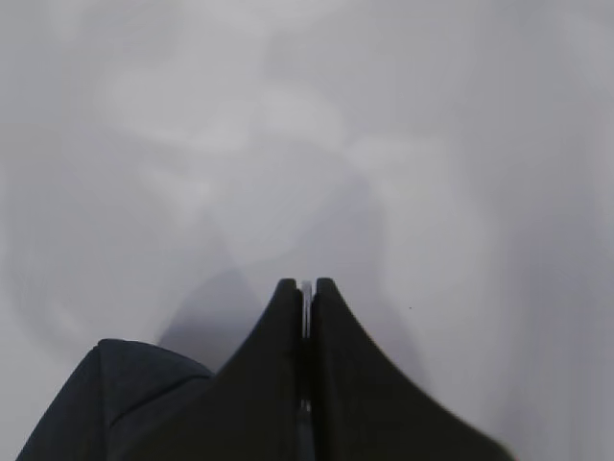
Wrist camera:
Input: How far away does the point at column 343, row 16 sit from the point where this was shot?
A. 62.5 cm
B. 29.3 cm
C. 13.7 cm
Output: B. 29.3 cm
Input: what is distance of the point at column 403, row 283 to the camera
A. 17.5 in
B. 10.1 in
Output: B. 10.1 in
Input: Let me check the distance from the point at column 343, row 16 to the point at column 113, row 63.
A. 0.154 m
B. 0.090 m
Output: A. 0.154 m
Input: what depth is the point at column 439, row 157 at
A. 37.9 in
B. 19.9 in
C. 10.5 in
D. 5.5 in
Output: C. 10.5 in
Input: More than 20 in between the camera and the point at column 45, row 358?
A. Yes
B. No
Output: B. No
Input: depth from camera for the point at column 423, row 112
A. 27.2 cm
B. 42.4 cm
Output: A. 27.2 cm
